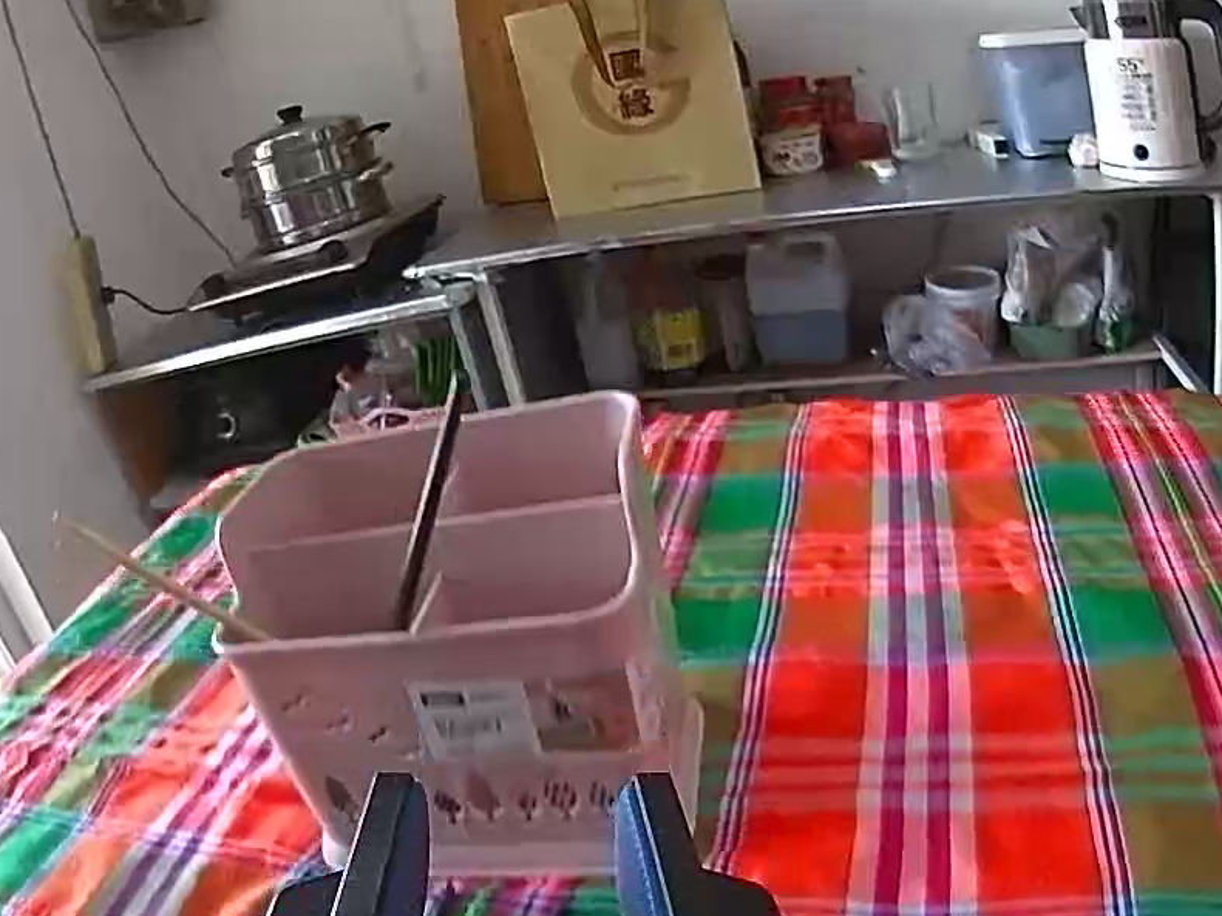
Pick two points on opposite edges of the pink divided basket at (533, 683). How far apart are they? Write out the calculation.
True size ≈ 16.9 cm
Opposite edges: (409, 428), (497, 869)
Apparent size = √((497 − 409)² + (869 − 428)²) = 450 px
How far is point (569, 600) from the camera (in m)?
0.321
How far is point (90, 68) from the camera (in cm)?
144.4
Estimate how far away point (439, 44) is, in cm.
150.2
